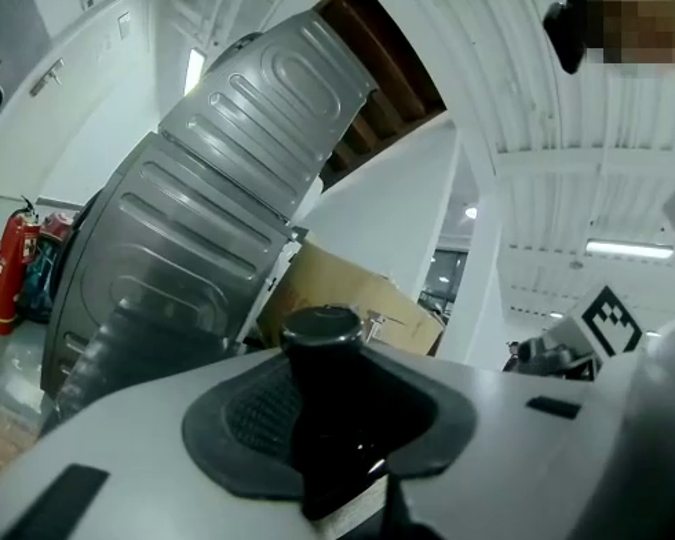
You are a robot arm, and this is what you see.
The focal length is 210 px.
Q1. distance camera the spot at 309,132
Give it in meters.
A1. 0.613 m.

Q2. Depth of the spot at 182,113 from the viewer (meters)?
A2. 0.360 m.

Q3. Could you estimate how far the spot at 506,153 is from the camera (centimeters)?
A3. 154.2 cm.

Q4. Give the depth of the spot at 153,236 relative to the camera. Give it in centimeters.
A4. 39.7 cm.

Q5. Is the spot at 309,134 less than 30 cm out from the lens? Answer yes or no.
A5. No.

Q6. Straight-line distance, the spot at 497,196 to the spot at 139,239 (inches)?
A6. 105.7 in.

